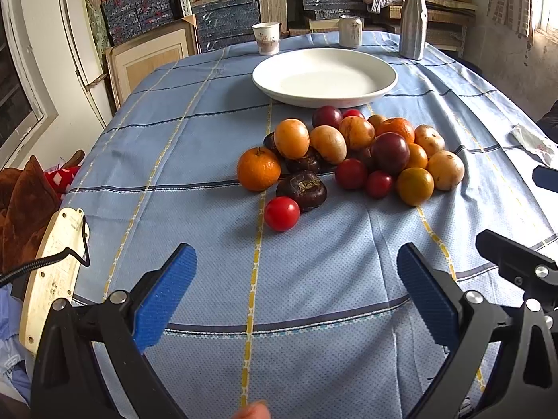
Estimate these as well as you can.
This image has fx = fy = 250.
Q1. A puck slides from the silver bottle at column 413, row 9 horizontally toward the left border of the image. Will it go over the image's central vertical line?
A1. Yes.

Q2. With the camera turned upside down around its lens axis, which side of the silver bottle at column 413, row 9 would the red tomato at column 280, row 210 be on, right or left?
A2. Right.

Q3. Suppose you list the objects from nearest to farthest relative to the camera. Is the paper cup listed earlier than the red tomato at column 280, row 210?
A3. No.

